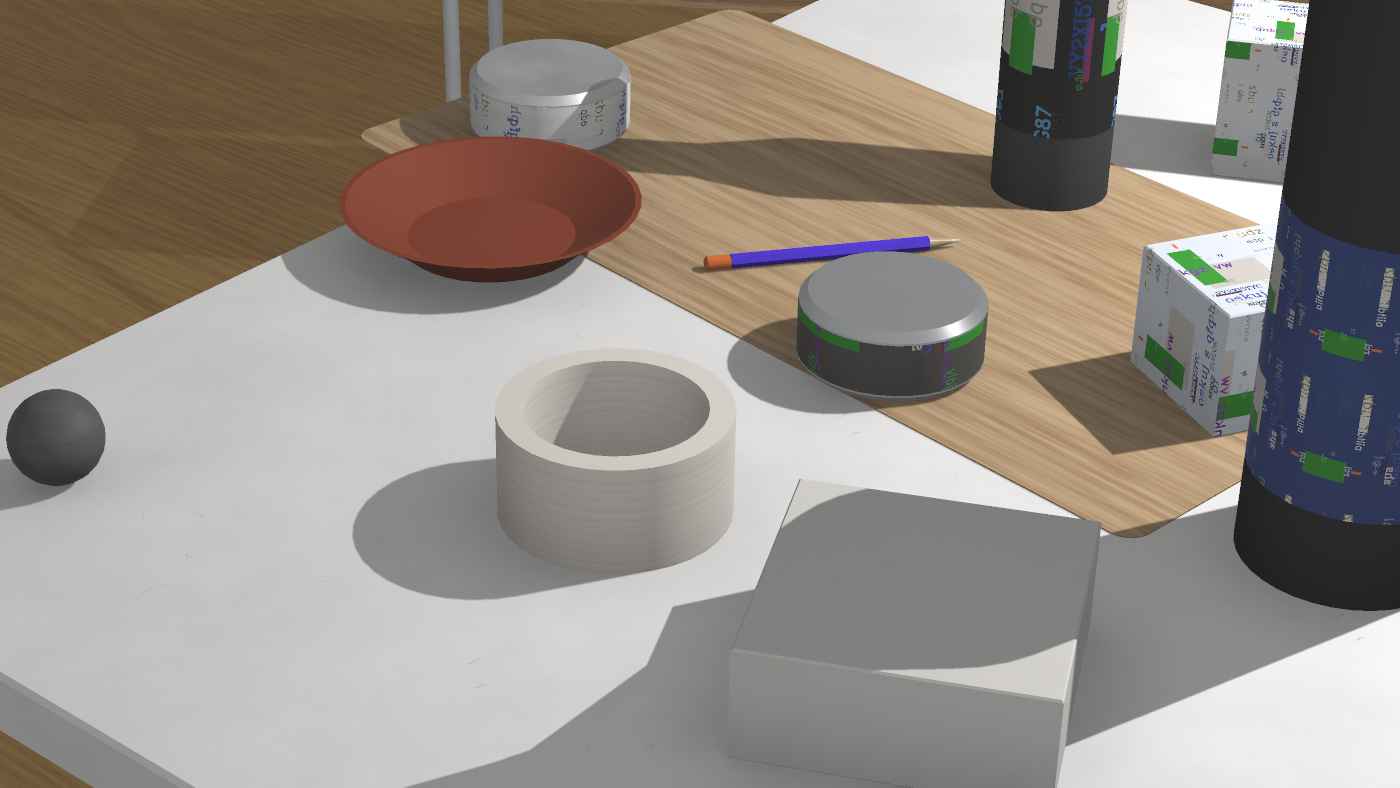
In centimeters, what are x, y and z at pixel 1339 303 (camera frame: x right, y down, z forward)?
(23.5, -3.3, 96.2)

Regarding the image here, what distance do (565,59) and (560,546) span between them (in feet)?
1.411

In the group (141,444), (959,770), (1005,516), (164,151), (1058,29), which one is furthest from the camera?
(164,151)

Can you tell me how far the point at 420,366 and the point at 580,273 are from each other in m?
0.115

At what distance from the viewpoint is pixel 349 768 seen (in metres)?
0.924

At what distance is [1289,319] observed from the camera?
3.229 feet

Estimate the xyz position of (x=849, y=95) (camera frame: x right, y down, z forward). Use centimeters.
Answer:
(8.2, -16.5, 144.2)

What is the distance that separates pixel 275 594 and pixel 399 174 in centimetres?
34.5

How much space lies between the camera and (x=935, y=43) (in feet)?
4.956

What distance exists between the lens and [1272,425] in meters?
1.008

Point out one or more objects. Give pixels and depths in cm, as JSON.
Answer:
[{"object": "pencil", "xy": [821, 252], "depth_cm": 126.5}, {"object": "plate", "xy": [490, 206], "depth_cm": 130.5}]

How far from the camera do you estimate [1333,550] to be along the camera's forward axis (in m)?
1.009

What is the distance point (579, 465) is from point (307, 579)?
4.62 inches

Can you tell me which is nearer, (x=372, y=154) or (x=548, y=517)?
(x=548, y=517)

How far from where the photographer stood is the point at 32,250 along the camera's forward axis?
10.736 ft

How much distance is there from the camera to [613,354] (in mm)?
1088

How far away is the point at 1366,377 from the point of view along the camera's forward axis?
38.17 inches

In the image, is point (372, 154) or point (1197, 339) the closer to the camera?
point (1197, 339)
